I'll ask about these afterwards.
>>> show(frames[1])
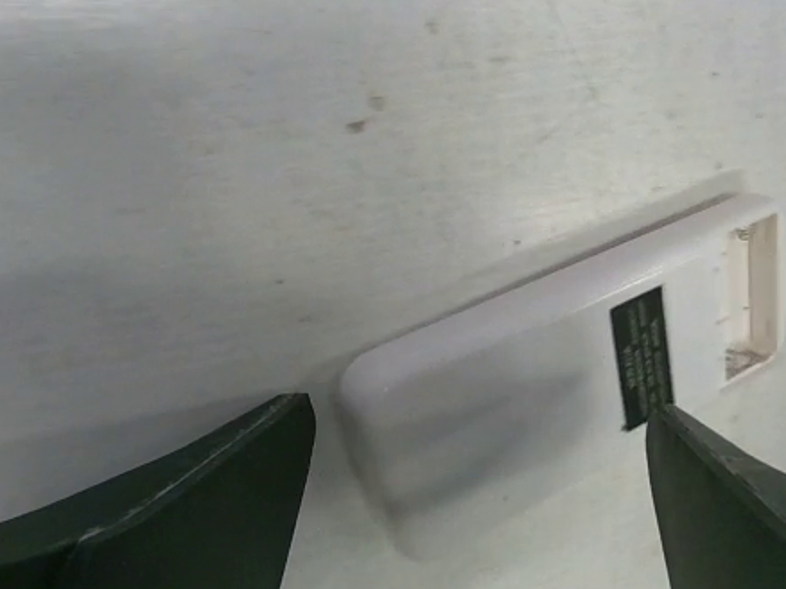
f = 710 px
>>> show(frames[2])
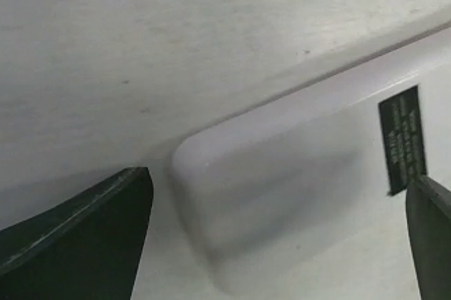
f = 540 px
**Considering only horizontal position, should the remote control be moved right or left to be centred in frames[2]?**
left

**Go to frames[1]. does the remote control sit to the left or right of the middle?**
right

